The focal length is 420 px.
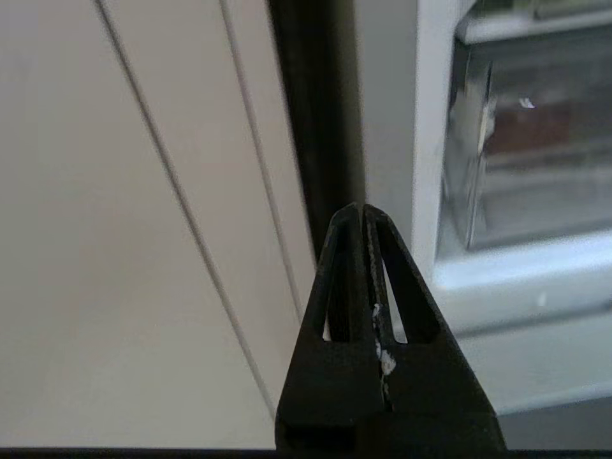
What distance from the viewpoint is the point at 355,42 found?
8.39 inches

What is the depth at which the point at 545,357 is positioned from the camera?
0.307m

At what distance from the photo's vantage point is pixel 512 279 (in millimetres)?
320

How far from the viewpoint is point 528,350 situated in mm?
312

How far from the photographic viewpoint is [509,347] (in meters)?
0.318

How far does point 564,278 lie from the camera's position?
1.051ft

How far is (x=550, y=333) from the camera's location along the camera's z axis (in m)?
0.320

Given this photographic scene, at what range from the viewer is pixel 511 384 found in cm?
29.9
